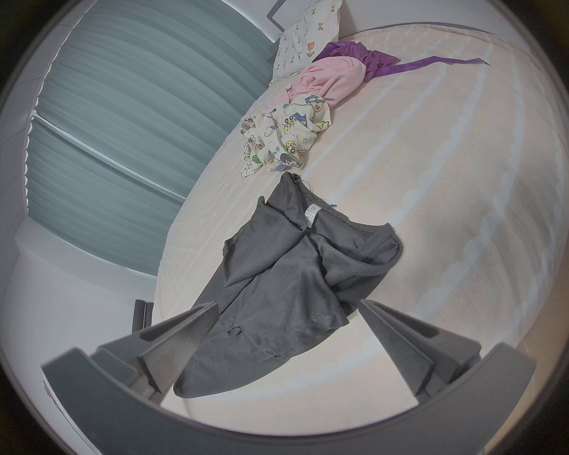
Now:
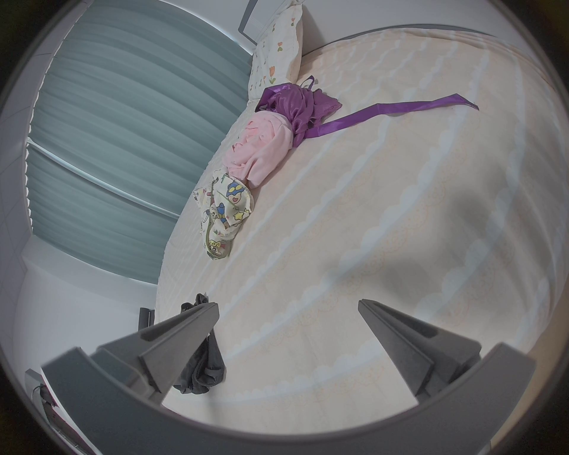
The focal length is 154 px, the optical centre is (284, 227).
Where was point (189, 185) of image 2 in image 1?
[199, 166]
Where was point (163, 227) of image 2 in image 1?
[166, 211]
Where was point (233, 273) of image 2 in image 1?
[320, 175]
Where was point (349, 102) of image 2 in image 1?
[406, 58]
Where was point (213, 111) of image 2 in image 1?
[232, 92]
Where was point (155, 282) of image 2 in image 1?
[153, 273]
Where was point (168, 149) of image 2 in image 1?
[181, 126]
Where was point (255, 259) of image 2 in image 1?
[359, 148]
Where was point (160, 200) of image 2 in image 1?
[167, 181]
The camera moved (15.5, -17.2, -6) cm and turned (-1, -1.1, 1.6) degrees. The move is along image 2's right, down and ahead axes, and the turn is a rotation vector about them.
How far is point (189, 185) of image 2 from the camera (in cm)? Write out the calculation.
Match in image 1: (199, 166)
Lens distortion: too large to triangulate
Estimated depth: about 144.7 cm
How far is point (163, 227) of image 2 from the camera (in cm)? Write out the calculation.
Match in image 1: (166, 211)
Lens distortion: too large to triangulate
Estimated depth: about 158.3 cm
